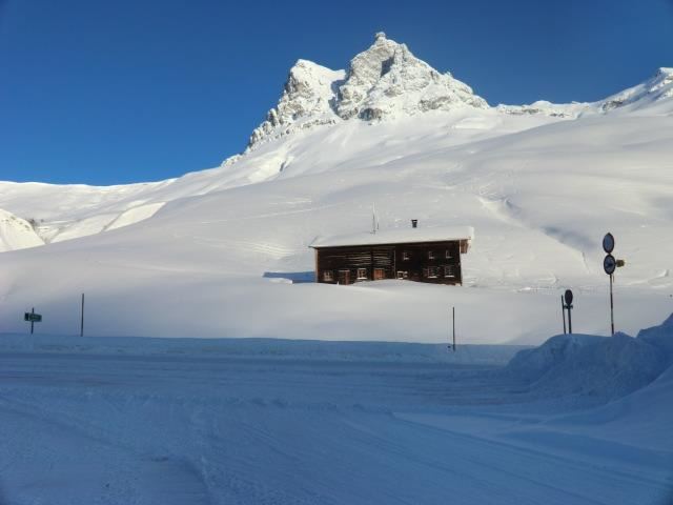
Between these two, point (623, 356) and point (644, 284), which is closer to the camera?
point (623, 356)

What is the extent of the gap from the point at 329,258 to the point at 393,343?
2368 cm

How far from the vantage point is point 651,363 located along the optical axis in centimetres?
882

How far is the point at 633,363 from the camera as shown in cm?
890

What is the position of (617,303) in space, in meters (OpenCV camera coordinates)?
(13.58, 2.46, 27.89)

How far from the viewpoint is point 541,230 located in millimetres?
56781

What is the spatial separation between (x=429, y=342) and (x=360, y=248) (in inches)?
814

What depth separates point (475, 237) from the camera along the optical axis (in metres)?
54.6

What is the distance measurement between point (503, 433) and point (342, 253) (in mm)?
35405

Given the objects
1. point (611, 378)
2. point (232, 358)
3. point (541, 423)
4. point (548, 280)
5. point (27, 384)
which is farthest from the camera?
point (548, 280)

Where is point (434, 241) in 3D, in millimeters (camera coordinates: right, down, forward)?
(7024, -789, 41281)

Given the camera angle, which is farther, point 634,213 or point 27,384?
point 634,213

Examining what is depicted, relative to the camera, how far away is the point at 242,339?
65.0ft

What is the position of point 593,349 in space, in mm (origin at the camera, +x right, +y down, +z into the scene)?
(4502, 1703, 10117)

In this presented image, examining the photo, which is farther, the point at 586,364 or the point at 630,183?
the point at 630,183

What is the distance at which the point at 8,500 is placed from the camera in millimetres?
5152

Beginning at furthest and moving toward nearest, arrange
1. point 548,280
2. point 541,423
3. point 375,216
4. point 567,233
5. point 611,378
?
point 375,216 > point 567,233 > point 548,280 > point 611,378 > point 541,423

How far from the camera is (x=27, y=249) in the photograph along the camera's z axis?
5853cm

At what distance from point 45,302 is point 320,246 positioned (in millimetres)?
18351

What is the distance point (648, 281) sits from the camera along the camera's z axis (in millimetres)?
39938

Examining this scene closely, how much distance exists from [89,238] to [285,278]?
119 ft

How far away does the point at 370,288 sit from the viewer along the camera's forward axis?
114ft

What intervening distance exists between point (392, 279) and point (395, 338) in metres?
18.9
